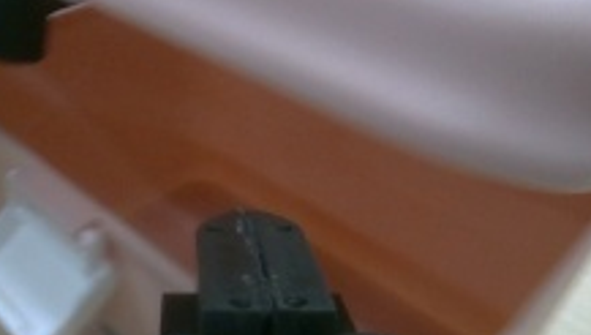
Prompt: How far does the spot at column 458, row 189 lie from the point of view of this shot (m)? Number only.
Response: 0.266

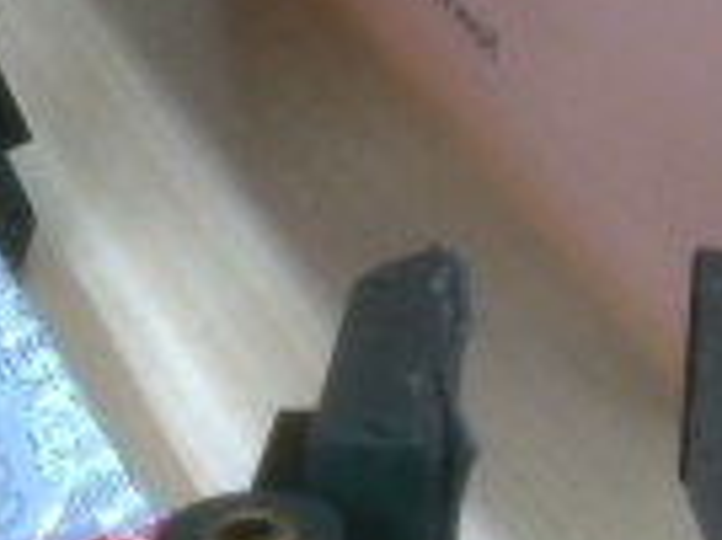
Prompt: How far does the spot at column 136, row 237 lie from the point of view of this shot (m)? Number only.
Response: 0.219

